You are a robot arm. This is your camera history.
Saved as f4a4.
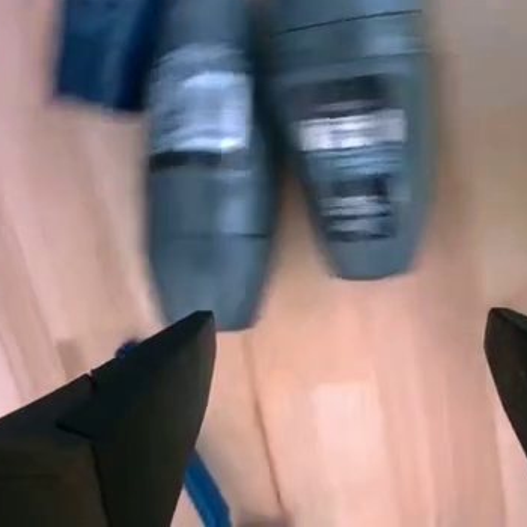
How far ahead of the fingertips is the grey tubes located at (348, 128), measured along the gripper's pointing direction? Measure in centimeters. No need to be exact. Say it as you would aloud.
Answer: four centimetres
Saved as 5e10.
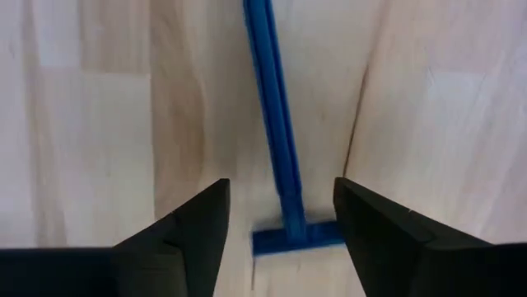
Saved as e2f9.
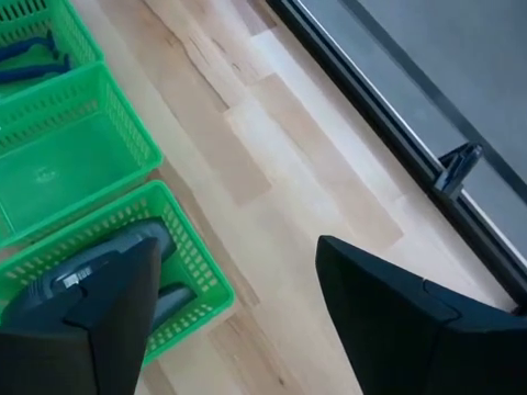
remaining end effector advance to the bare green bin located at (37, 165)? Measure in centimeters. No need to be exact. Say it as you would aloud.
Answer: twenty-two centimetres
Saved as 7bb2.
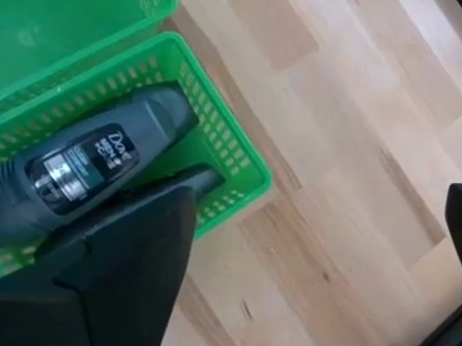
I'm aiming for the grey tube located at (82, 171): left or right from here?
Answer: left
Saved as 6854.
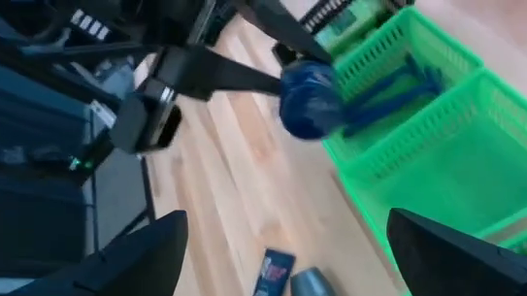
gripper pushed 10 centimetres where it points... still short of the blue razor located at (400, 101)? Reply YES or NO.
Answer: YES
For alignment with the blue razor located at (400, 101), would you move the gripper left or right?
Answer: right
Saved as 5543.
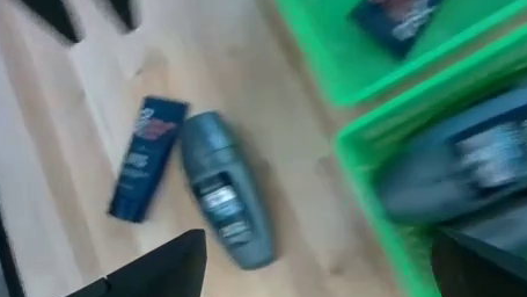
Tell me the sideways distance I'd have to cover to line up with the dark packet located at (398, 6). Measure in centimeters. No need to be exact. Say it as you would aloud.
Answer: six centimetres to the right
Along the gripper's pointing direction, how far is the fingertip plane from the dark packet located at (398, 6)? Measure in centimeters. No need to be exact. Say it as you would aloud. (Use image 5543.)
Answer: sixteen centimetres
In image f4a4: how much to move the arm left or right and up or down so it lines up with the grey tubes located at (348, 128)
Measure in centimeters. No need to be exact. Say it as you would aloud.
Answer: zero centimetres to the left; four centimetres up
